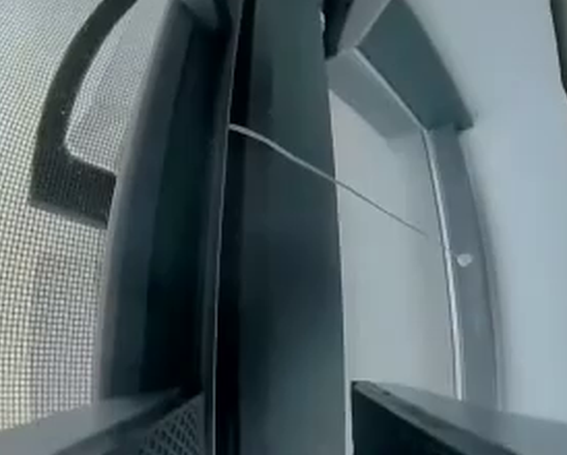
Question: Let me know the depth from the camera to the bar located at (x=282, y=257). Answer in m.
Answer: 0.115 m

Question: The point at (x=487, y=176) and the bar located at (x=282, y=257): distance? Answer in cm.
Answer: 71.8 cm

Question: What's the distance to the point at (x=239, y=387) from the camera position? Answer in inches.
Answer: 3.7 in

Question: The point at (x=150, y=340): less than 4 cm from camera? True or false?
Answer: false

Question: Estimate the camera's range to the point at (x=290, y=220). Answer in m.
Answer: 0.121 m

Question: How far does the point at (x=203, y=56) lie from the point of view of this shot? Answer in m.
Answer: 0.119 m

